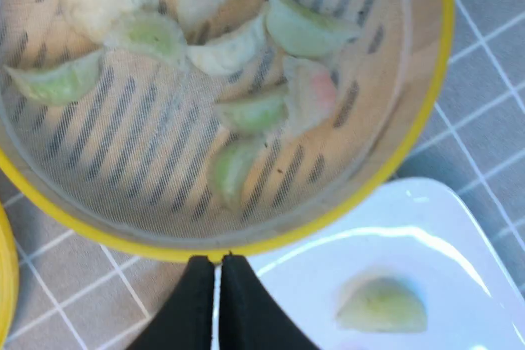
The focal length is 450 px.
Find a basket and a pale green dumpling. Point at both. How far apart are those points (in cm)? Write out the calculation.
Basket: pixel (106, 163), depth: about 26.9 cm
Pale green dumpling: pixel (57, 86), depth: about 24.8 cm
Difference in the image plane: about 4.7 cm
Depth difference = 26.9 - 24.8 = 2.1 cm
Straight-line distance = sqrt(difference in the image plane^2 + depth difference^2) = sqrt(4.7^2 + 2.1^2) = 5.1 cm
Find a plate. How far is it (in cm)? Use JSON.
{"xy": [410, 238], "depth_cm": 29.2}
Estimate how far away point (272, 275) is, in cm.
29.1
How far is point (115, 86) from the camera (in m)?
0.267
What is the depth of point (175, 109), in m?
0.269
